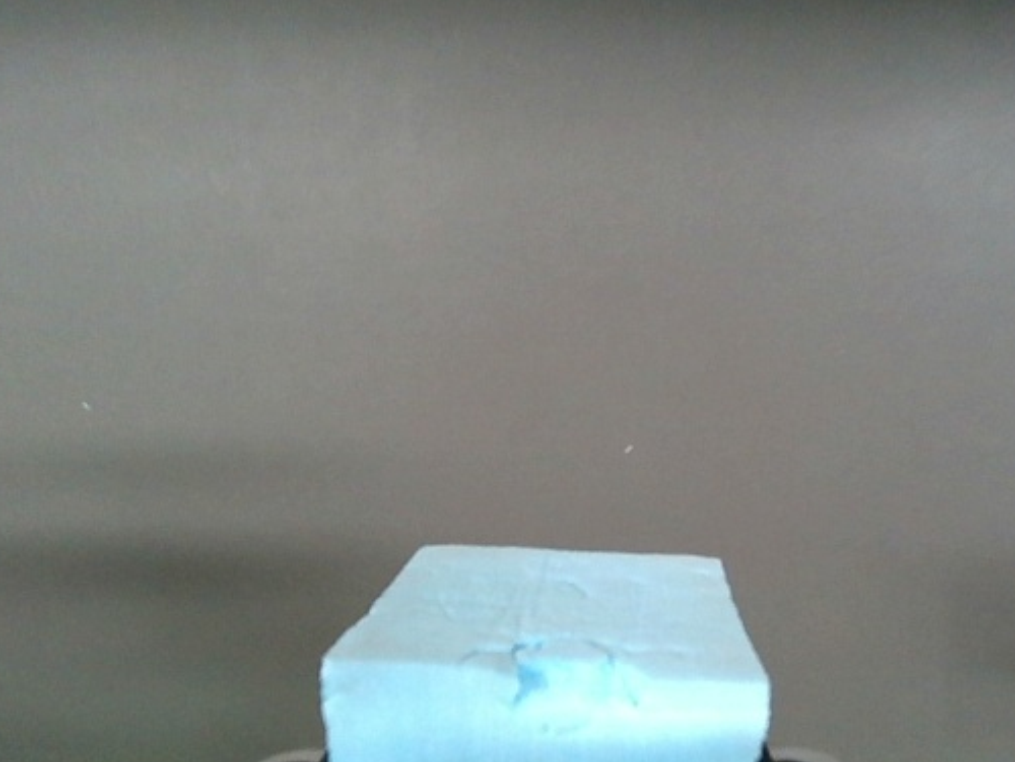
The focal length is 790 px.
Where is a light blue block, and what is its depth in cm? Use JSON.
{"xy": [547, 716], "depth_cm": 9.8}
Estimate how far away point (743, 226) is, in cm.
54.5
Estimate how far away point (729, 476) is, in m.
0.576
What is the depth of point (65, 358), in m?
0.594
